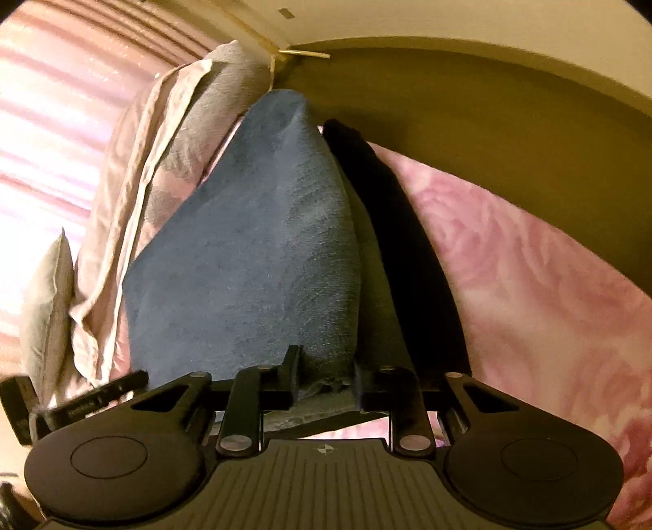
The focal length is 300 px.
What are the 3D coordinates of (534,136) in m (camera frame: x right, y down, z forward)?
(0.635, -0.413, 0.657)

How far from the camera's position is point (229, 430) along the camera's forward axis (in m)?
0.062

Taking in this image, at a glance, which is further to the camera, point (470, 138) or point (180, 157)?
point (470, 138)

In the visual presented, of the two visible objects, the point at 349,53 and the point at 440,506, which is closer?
the point at 440,506

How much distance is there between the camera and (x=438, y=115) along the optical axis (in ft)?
2.863

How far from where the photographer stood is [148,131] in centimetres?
45.4

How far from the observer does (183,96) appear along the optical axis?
0.448m

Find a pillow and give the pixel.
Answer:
(49,293)

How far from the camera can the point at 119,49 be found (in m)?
0.903

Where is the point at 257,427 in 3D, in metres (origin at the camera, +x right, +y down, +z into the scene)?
(-0.013, 0.034, 0.064)

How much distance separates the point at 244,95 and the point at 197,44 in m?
1.104

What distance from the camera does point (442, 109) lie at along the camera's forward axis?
0.869m

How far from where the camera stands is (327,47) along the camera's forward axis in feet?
4.180

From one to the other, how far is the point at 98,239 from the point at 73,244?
1184 mm

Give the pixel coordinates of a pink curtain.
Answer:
[60,122]

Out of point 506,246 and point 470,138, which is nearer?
point 506,246

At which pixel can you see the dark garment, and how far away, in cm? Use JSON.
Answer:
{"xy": [408, 261], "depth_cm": 23.5}

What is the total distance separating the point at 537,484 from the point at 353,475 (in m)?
0.037

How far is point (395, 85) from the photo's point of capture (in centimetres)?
101.4

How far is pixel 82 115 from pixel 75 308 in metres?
1.136

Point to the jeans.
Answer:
(252,253)
